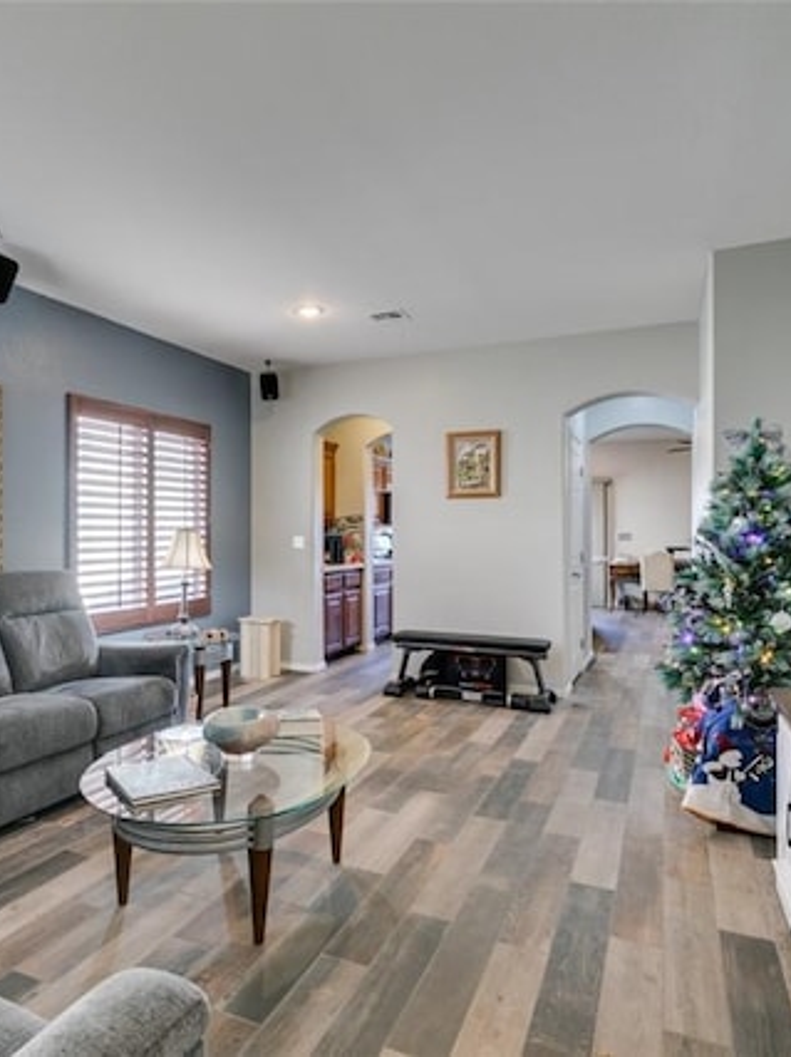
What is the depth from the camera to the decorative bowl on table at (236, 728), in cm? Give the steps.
Opposite edges: (202, 729), (278, 729)
True size across the line of sight ~ 29.7 cm
Size in pixels = 278 - 202 = 76 px
Focal length ~ 690 px
Depth = focal length * true size / size in pixels = 690 * 29.7 / 76 = 269.6 cm
